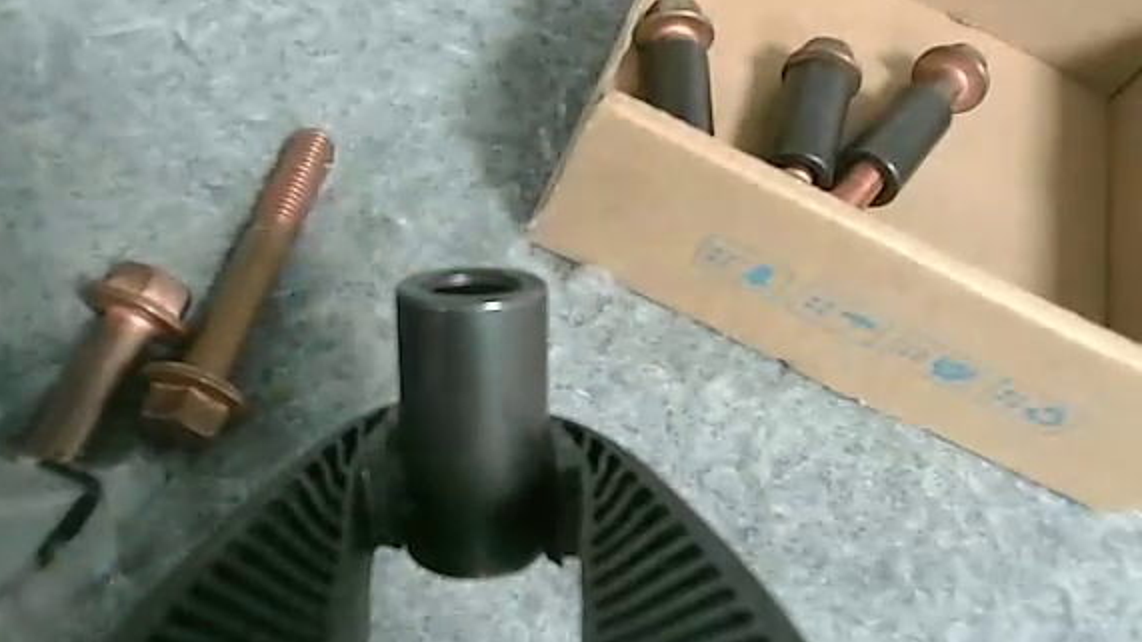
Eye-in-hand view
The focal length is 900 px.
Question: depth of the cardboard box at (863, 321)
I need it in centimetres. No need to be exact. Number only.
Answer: 18

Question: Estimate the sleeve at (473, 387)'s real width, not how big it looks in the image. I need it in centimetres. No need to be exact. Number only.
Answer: 2

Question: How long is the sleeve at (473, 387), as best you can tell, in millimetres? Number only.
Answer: 40

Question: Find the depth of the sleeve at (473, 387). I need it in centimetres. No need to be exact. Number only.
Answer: 11

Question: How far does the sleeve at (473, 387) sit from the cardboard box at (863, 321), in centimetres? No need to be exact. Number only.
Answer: 10

